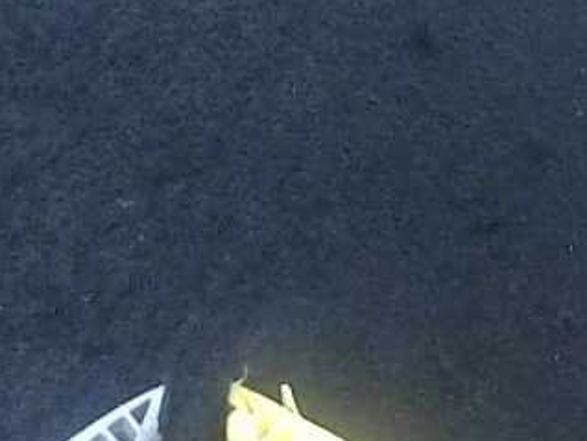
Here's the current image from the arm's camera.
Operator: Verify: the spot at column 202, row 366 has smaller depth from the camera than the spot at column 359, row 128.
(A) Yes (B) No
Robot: (A) Yes
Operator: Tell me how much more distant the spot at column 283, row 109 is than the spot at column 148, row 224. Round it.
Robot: 3 centimeters.
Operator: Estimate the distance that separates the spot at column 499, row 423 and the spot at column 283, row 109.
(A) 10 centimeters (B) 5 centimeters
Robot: (A) 10 centimeters
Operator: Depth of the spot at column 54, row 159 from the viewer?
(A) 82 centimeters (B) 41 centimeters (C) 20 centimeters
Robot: (C) 20 centimeters
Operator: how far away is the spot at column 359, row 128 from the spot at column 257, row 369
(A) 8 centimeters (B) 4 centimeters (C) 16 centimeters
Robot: (A) 8 centimeters
